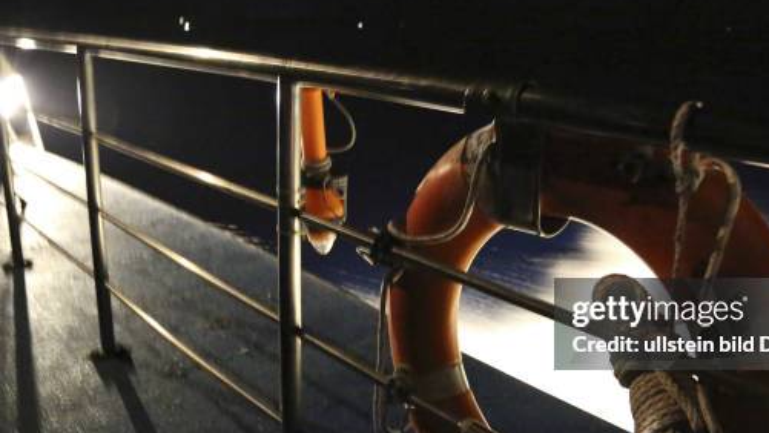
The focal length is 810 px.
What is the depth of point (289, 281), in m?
1.754
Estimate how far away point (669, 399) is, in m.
1.298
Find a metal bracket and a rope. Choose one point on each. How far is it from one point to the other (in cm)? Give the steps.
Metal bracket: pixel (516, 178), depth ≈ 130.9 cm
Rope: pixel (685, 403), depth ≈ 127.9 cm
Difference across the image ≈ 44.3 cm
Depth difference = 130.9 − 127.9 = 3.0 cm
Distance = √(difference across the image² + depth difference²) = √(44.3² + 3.0²) = 44.4 cm
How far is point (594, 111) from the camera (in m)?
1.129
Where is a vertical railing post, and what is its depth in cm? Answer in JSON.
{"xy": [290, 312], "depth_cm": 176.9}
